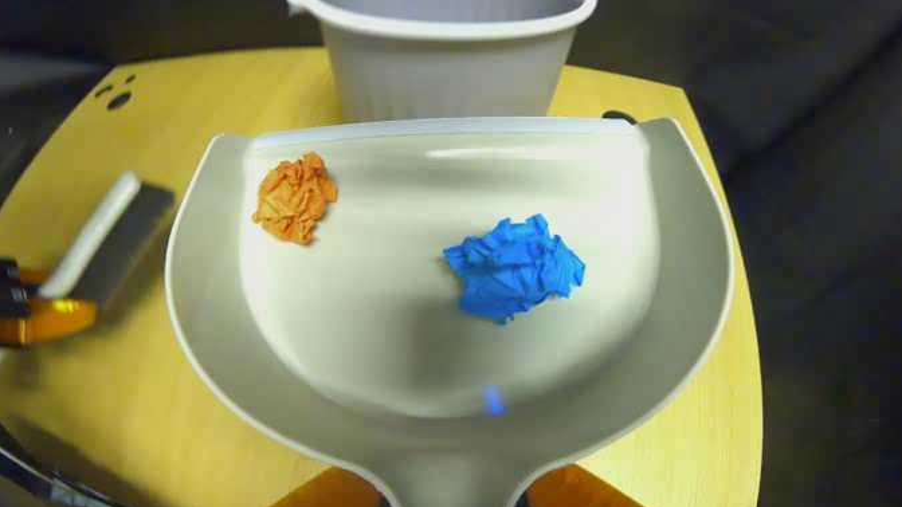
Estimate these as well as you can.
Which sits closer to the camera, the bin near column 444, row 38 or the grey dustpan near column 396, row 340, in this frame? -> the grey dustpan
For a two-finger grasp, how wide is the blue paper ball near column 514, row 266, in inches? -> 1.9 in
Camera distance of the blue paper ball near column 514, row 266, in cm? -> 17.3 cm
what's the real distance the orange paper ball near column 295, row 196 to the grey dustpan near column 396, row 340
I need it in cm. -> 8.7 cm
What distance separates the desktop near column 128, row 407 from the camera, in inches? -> 12.4 in
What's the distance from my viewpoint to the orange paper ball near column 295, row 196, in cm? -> 18.6 cm
